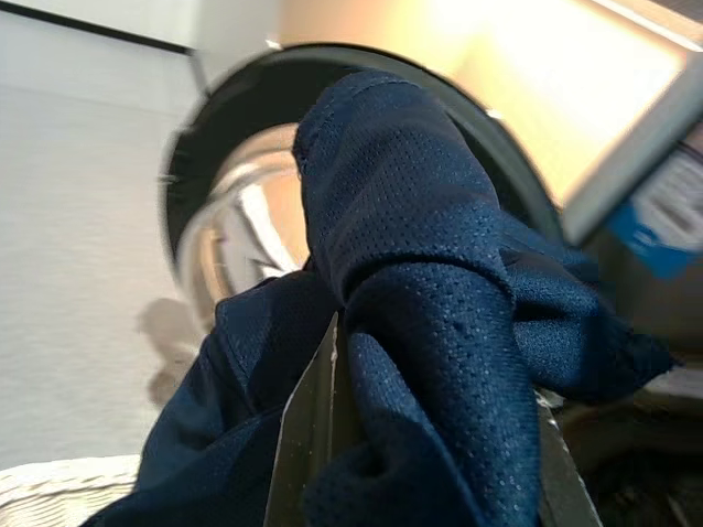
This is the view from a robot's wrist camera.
For this photo, is the spot at (341, 267) or the spot at (218, 163) closer to the camera?

spot at (341, 267)

Okay, how far behind the spot at (644, 147) does the spot at (236, 83) sit? (in cm)

5.8

Which one's nearer, the spot at (553, 313) or the spot at (269, 73)?

spot at (553, 313)

Along the viewing direction, how far away is the spot at (453, 110)? (in cm)

28.7

